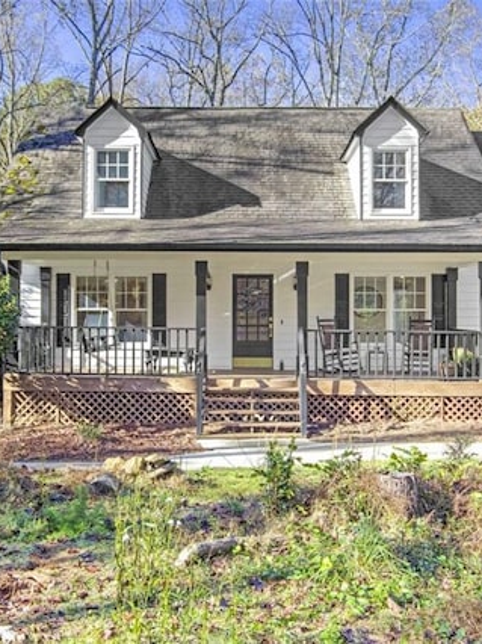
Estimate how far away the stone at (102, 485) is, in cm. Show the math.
Opposite edges: (87, 484), (121, 484)
True size ~ 35.2 cm
Size in pixels = 121 - 87 = 34 px
Focal length ~ 640 px
Distance from the camera = focal length * true size / size in pixels = 640 * 35.2 / 34 = 662.6 cm
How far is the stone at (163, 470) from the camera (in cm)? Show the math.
Opposite edges: (149, 478), (178, 465)
True size ~ 35.7 cm
Size in pixels = sqrt((178 - 149)**2 + (478 - 465)**2) = 32 px
Distance from the camera = focal length * true size / size in pixels = 640 * 35.7 / 32 = 714.0 cm
